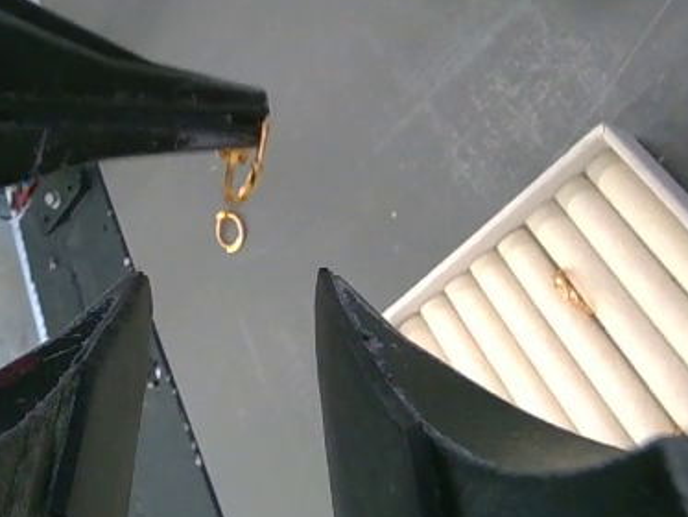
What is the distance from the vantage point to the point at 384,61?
37.1 centimetres

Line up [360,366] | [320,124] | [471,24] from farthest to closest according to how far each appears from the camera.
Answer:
[320,124] > [471,24] > [360,366]

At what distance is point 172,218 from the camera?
47.5cm

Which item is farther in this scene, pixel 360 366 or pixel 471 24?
pixel 471 24

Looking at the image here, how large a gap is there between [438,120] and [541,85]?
52mm

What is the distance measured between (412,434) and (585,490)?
0.109 feet

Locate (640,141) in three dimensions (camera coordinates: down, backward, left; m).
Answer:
(-0.046, -0.291, -0.114)

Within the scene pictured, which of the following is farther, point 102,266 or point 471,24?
point 102,266

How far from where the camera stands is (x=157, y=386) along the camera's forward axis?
47.1cm

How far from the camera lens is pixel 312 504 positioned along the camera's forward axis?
0.38 m

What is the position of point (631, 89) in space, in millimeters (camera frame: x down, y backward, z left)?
(-67, -293, -112)

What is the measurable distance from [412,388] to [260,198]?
1.111 ft

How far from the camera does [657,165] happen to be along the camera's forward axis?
27.5 centimetres

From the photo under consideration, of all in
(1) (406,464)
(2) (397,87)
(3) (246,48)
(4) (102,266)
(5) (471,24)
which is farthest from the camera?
(4) (102,266)

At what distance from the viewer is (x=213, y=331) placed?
17.37 inches

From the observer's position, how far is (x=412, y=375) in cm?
9.7

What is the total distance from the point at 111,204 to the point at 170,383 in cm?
14.9

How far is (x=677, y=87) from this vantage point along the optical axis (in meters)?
0.28

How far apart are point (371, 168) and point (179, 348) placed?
181 mm

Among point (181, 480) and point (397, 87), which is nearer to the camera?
point (397, 87)

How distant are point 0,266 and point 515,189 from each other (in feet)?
1.60

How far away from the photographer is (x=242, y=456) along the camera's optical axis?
41.7cm

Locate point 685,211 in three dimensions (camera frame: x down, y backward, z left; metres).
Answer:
(-0.017, -0.260, -0.115)
